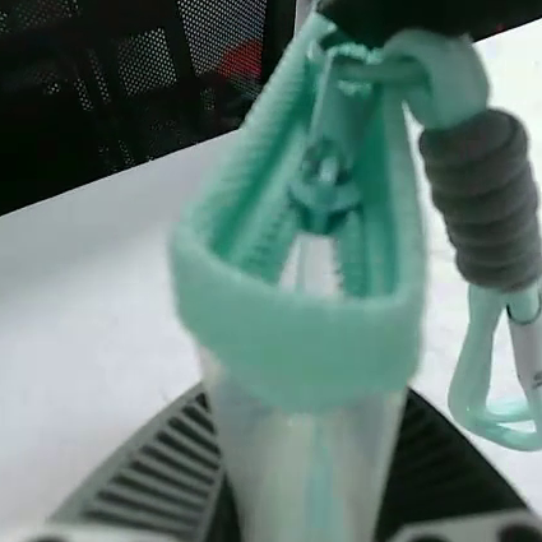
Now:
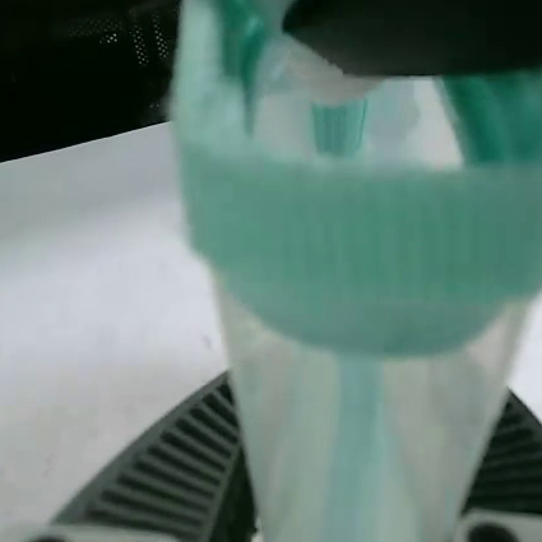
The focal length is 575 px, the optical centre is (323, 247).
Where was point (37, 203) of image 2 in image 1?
out of view
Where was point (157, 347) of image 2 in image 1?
[123, 402]
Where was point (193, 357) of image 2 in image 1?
[158, 408]
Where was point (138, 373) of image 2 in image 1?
[106, 430]
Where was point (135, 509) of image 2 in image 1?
on the gripper
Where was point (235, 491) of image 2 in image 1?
on the gripper
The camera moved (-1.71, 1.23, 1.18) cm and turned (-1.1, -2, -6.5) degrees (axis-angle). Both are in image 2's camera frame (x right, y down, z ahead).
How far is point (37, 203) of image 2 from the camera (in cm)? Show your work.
Match in image 1: out of view, so can't triangulate
Depth by eye ≈ 39.5 cm
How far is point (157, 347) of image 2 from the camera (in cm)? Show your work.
Match in image 1: (123, 402)
Lens distortion: small
With the camera's turn undone = (123, 402) rotated by (1.1, 2, 6.5) degrees = (131, 366)
Parallax in x = 131 - 157 = -26 px
Pixels from centre = 131 - 323 = -192 px
Depth = (focal length * move right - pixels from centre * move ahead) / parallax = (575 * (-1.71) - (-192) * 1.18) / (-26) = (-983.25 - (-226.56)) / (-26) = -756.69 / (-26) = 29.1 cm
